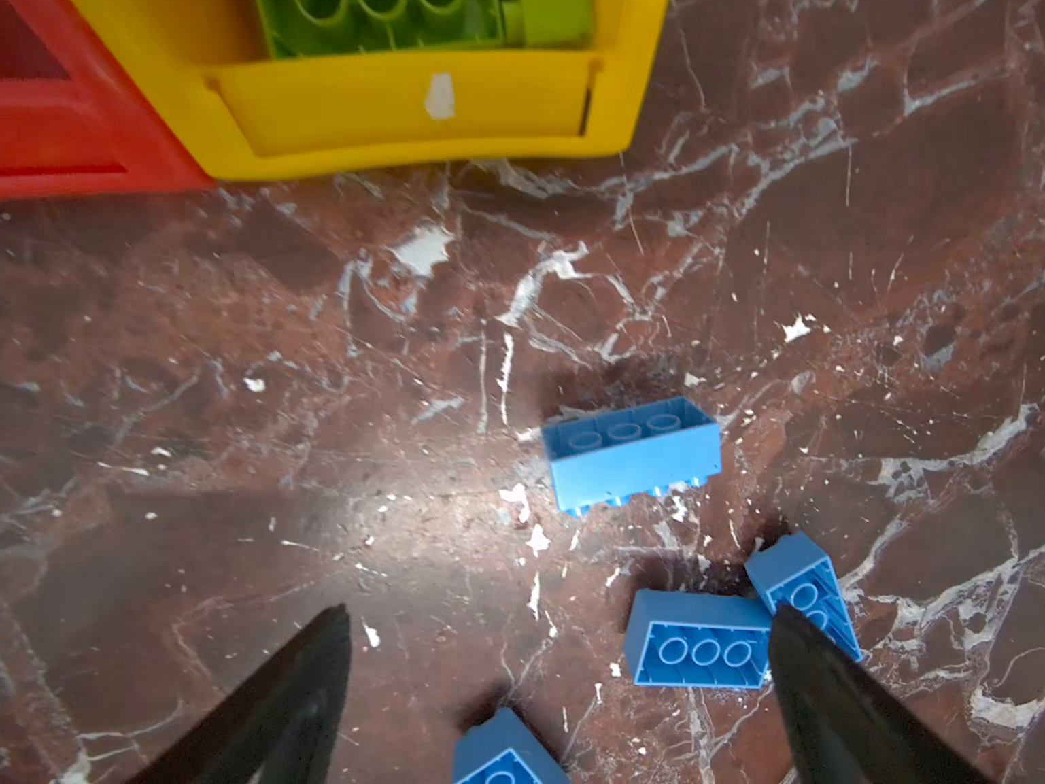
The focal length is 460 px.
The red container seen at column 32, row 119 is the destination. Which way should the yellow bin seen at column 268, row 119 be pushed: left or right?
left
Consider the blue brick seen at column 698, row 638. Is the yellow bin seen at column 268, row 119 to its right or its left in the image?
left
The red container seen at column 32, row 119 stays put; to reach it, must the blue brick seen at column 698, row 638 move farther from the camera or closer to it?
closer
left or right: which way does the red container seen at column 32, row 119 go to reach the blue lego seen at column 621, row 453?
right
